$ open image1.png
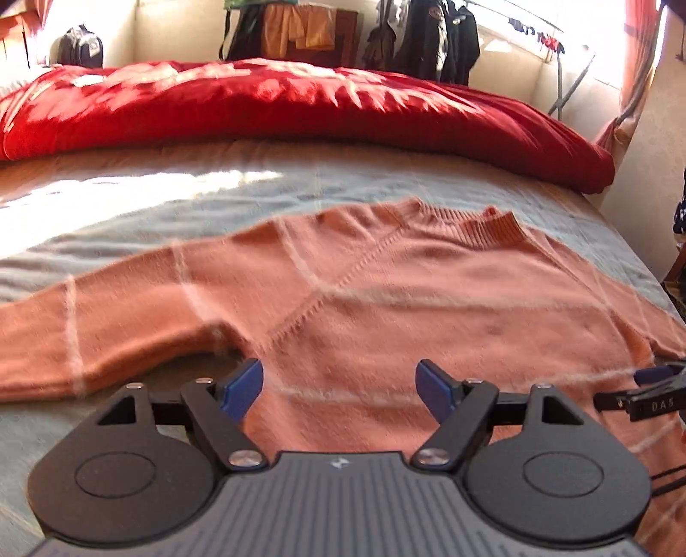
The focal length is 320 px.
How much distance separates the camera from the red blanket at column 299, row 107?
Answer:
about 48.1 cm
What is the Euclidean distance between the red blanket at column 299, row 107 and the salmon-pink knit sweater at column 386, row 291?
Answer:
about 39.5 cm
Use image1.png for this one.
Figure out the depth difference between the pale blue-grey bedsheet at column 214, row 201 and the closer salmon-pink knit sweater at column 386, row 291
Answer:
about 9.4 cm
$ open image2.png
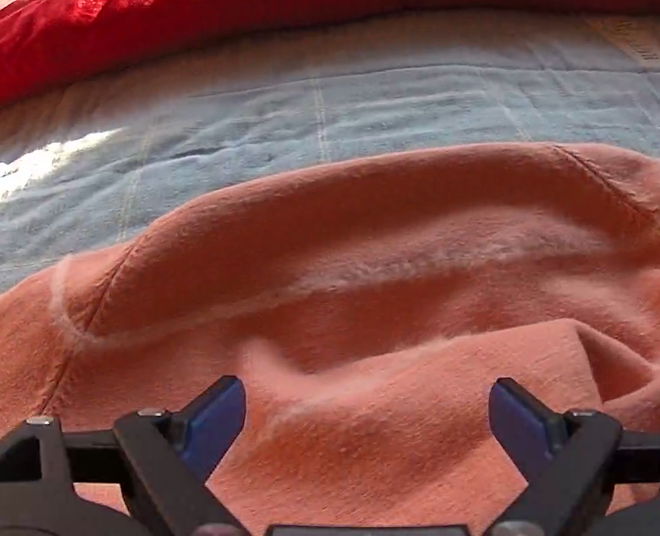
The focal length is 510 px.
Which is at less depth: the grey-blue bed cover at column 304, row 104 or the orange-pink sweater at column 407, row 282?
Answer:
the orange-pink sweater
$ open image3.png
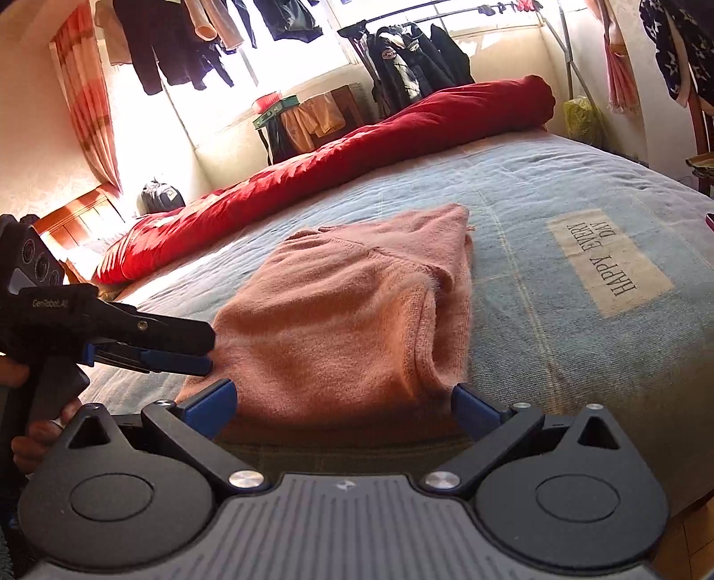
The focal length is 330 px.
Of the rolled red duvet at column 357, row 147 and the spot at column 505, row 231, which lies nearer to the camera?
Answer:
the spot at column 505, row 231
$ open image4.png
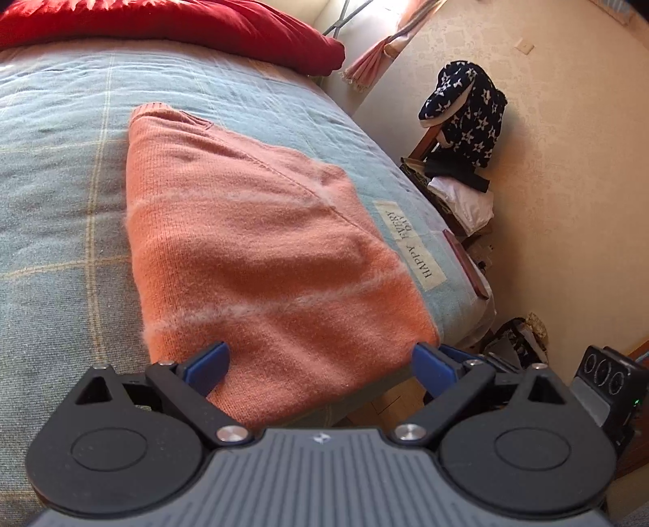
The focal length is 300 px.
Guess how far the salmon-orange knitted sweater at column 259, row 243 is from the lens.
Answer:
about 20.9 cm
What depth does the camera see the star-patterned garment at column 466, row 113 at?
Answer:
about 104.5 cm
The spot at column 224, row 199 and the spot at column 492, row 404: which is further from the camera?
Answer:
the spot at column 224, row 199
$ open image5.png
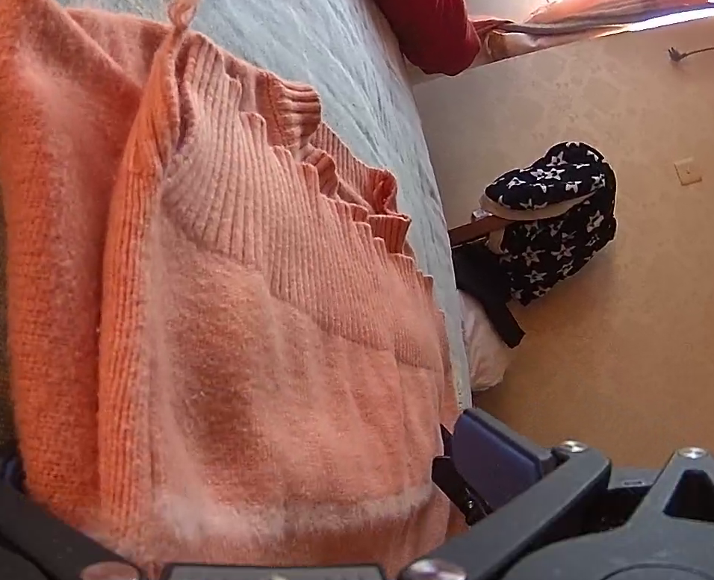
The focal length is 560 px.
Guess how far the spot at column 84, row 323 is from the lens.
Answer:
about 10.1 cm
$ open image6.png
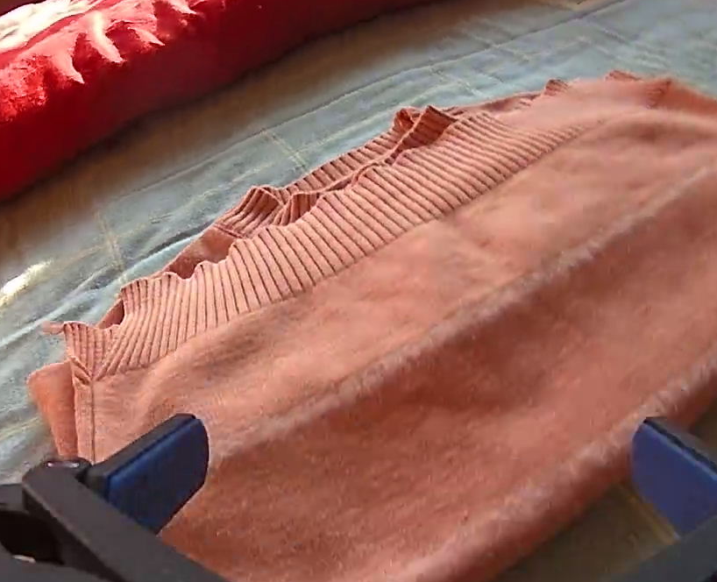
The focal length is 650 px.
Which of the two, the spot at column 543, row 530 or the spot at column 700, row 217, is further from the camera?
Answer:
the spot at column 700, row 217
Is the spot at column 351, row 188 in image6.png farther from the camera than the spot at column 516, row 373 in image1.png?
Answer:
yes
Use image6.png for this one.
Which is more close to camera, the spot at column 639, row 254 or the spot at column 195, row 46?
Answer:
the spot at column 639, row 254
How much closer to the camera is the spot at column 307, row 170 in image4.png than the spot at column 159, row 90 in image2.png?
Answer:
16.5 cm
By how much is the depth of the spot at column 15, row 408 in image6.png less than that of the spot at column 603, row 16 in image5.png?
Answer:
136.4 cm
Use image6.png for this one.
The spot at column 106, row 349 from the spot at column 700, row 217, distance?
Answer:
about 32.7 cm
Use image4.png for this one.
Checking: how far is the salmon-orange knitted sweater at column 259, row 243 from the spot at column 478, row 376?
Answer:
about 16.6 cm
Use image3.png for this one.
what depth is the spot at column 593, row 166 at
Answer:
about 37.7 cm
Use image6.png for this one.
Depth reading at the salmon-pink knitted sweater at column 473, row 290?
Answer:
about 30.2 cm
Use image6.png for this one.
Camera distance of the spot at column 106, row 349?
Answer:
about 34.0 cm
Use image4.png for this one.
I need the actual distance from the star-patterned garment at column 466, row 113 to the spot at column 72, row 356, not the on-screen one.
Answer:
about 139.0 cm
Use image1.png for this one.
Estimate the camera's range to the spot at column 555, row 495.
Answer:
about 4.1 cm
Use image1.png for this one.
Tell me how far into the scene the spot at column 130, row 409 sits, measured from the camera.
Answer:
about 7.9 cm
